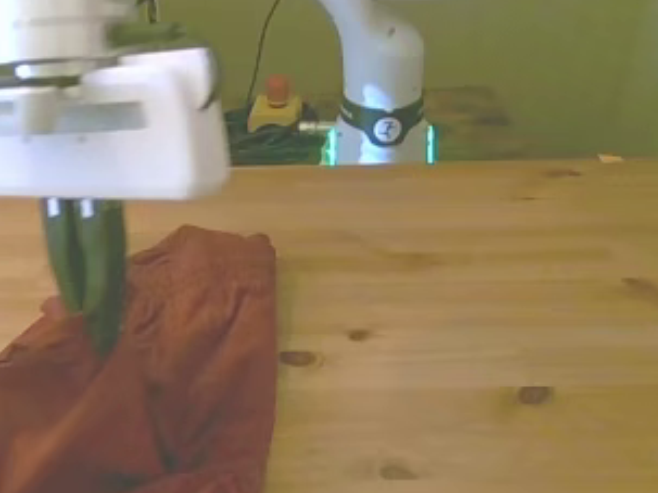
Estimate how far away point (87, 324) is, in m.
0.52
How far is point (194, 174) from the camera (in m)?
0.45
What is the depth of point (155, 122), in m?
0.45
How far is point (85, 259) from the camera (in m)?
0.51
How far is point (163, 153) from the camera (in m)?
0.45
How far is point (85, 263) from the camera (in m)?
0.51
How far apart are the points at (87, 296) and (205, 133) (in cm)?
13.3
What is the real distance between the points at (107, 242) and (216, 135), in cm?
10.1
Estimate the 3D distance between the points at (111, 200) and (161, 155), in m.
0.07
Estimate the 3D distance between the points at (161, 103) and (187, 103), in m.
0.01
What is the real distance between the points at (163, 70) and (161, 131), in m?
0.03
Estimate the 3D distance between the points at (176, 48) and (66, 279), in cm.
16.4
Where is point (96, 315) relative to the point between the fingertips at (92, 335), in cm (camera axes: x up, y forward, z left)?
1.4, -1.5, -0.6
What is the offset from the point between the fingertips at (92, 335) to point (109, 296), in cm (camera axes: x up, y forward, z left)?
2.6, -0.8, -1.2
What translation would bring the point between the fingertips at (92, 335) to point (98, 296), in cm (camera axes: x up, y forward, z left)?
2.6, -1.8, -0.7
